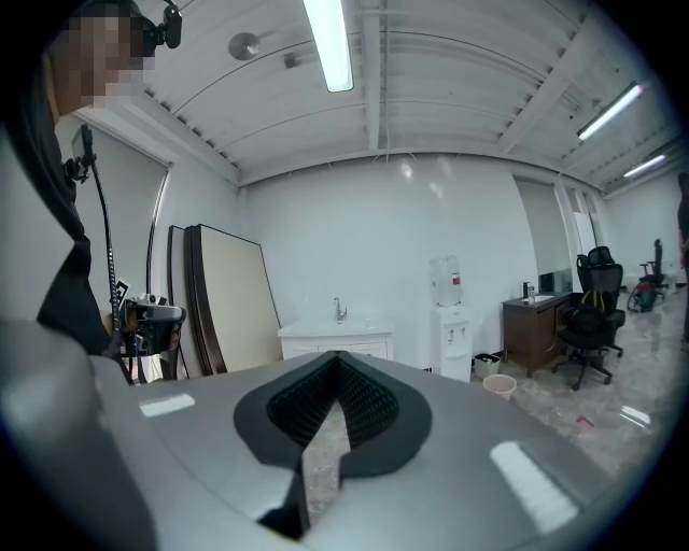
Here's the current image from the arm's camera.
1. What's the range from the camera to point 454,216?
66.3 in
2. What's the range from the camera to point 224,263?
53.8 in
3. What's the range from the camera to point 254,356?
52.5 in
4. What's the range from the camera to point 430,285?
66.3 in
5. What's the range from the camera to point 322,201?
77.5 in
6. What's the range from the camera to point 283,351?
54.9 in
